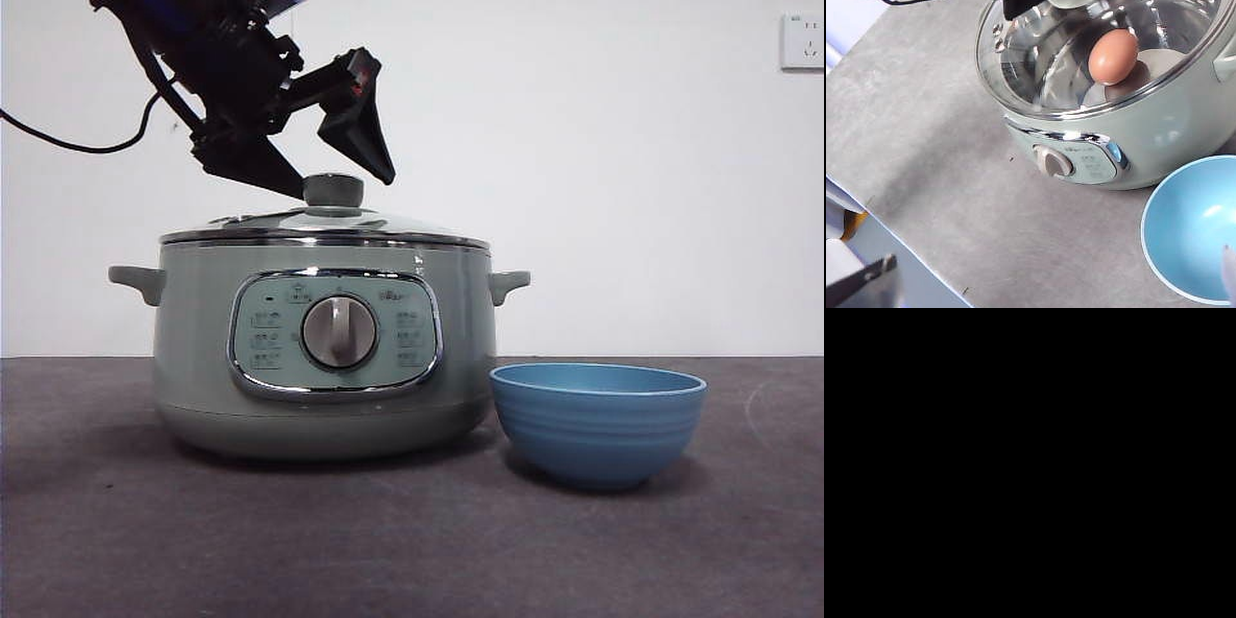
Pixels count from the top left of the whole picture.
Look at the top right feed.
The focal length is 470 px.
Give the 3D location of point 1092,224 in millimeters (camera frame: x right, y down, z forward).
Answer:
(60, 69, 453)

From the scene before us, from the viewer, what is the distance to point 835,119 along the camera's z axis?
0.774 meters

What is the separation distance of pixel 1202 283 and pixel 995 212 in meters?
0.240

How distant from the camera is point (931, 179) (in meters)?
0.596

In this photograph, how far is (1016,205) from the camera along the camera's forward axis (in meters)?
0.512

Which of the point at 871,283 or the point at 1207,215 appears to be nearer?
the point at 871,283

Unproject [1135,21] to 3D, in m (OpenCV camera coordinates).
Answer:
(0.110, -0.140, 0.499)

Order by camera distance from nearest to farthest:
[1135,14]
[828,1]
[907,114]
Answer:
[1135,14] < [907,114] < [828,1]

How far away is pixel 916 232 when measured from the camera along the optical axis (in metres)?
0.560

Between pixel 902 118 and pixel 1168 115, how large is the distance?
0.446 metres

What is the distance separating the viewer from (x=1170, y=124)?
0.359 m

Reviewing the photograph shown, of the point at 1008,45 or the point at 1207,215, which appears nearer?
the point at 1207,215

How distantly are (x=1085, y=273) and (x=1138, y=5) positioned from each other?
0.909 ft

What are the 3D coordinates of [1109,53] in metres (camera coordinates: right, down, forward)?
(0.074, -0.094, 0.442)

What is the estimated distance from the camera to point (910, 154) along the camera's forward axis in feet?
2.110

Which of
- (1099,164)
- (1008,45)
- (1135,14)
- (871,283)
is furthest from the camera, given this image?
(1135,14)

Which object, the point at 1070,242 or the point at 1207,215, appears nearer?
the point at 1207,215

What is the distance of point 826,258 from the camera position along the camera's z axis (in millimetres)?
619

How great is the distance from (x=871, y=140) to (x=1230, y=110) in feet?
1.664

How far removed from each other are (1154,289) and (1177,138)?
0.130 m

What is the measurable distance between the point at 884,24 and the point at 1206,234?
69.5 cm

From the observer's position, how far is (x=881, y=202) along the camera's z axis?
617 mm

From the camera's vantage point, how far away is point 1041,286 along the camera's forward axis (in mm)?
444
